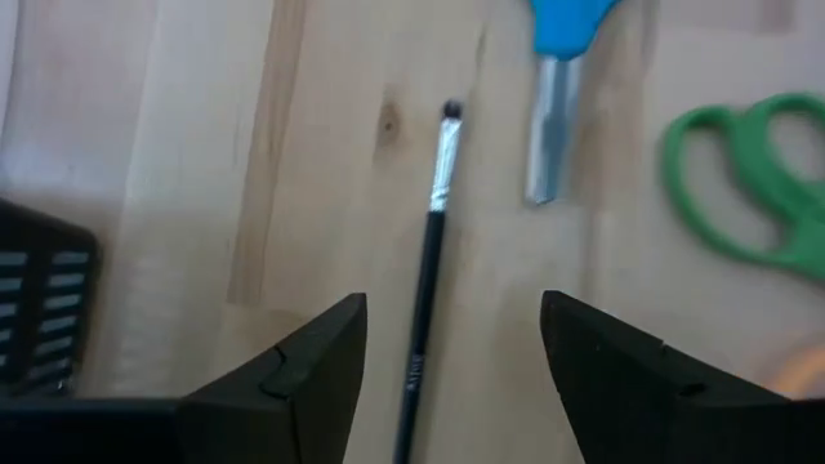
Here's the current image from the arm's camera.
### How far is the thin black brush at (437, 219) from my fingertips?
roughly 0.036 meters

